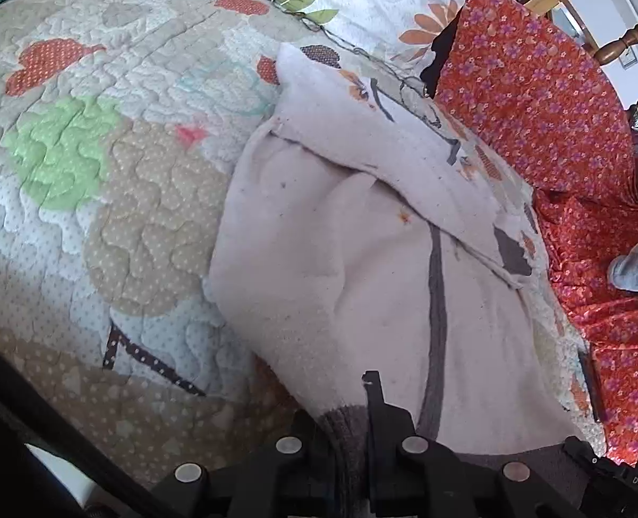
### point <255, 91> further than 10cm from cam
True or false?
True.

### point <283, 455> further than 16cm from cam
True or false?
False.

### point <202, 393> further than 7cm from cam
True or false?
True.

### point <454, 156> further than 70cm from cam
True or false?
False.

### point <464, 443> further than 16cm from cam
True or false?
True.

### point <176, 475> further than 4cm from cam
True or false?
True.

